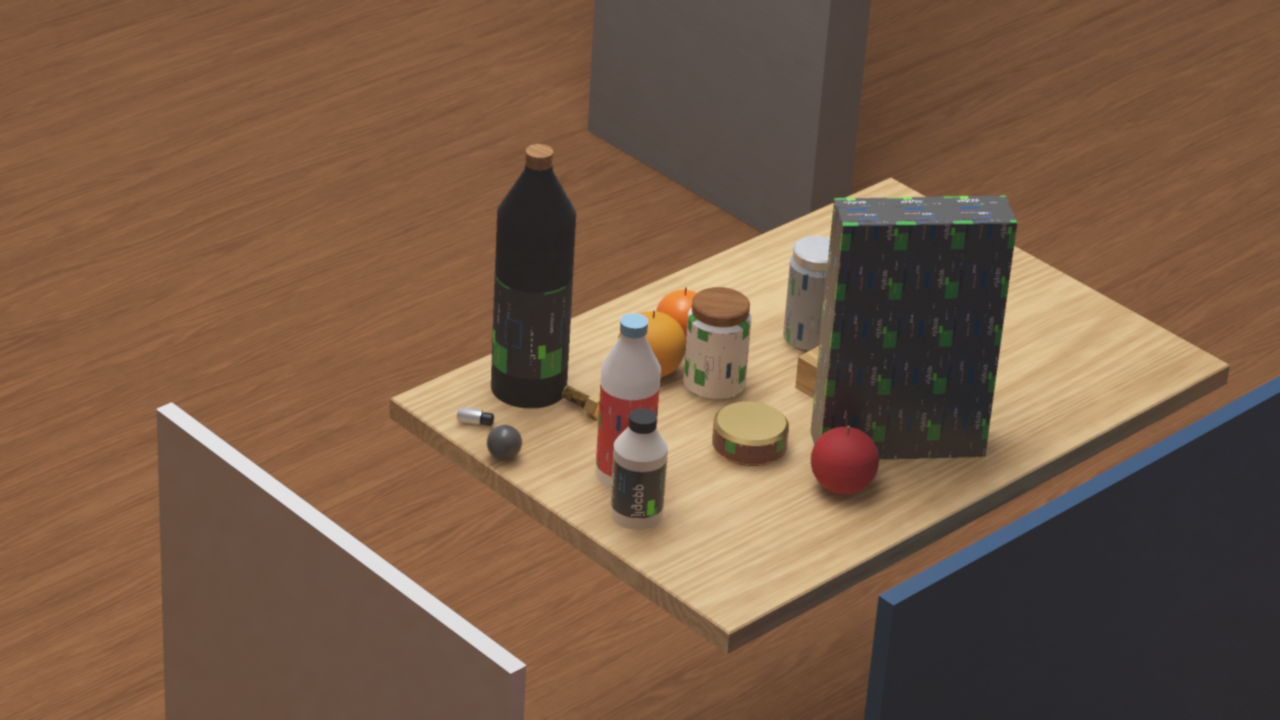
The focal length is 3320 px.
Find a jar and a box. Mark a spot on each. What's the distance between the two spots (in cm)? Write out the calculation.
Jar: pixel (806, 292), depth ≈ 384.6 cm
Box: pixel (914, 322), depth ≈ 361.9 cm
Offset across the image ≈ 11.3 cm
Depth offset = 384.6 - 361.9 = 22.7 cm
Total distance = √(offset across the image² + depth offset²) = √(11.3² + 22.7²) = 25.4 cm
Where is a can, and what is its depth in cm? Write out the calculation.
Position in the image: (750, 433)
Edges: (712, 433), (788, 433)
Apparent size = 788 - 712 = 76 px
Actual size ≈ 8.5 cm
Distance = focal length × actual size / apparent size = 3320 × 8.5 / 76 = 371.3 cm
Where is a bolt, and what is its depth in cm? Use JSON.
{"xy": [583, 401], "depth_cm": 375.3}
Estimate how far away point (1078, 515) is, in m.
3.38
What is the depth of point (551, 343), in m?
3.72
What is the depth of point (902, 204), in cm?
358.3
